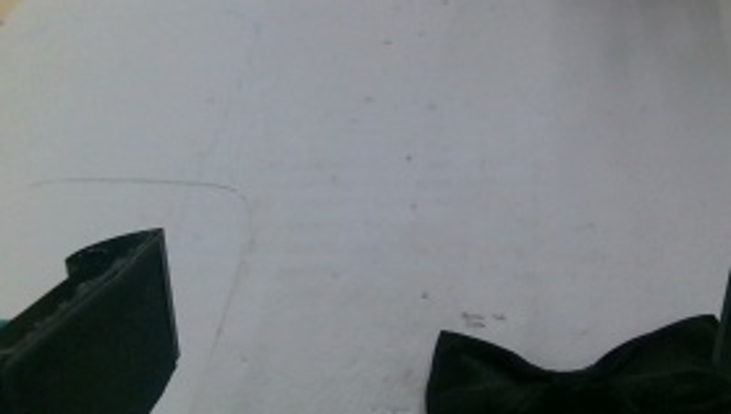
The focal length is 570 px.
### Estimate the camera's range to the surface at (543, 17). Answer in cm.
roughly 29.4 centimeters

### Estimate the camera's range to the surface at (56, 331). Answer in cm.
roughly 6.3 centimeters

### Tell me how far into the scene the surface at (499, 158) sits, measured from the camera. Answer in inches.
roughly 9.8 inches

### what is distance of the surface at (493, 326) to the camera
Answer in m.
roughly 0.206 meters

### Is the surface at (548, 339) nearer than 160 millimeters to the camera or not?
nope

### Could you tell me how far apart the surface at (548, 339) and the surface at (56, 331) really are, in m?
roughly 0.172 meters

